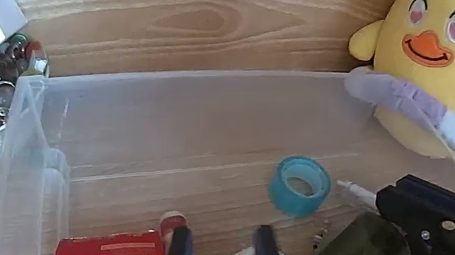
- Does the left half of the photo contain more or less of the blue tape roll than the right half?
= less
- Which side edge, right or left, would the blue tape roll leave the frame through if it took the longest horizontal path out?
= left
